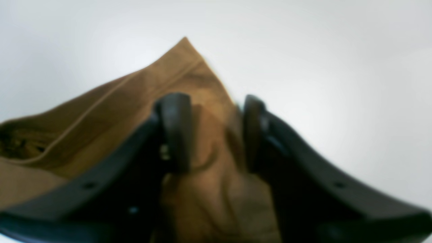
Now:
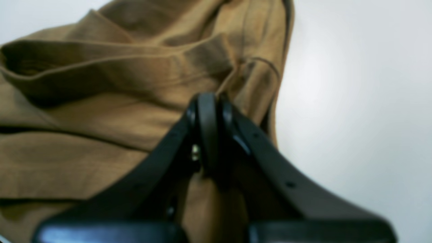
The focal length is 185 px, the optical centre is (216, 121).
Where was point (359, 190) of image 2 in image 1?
out of view
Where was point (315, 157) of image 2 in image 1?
out of view
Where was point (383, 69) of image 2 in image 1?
out of view
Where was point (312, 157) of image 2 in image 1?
out of view
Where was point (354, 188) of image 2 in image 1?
out of view
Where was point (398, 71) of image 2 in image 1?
out of view
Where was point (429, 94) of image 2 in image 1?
out of view
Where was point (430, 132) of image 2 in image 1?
out of view
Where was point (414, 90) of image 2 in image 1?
out of view
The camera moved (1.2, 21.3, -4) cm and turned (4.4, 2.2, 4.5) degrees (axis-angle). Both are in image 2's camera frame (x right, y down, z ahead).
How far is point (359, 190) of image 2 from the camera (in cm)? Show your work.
Same point in image 1: out of view, so can't triangulate
Estimated depth: about 11.1 cm
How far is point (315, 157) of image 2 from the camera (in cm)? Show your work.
Same point in image 1: out of view, so can't triangulate
Estimated depth: about 11.7 cm
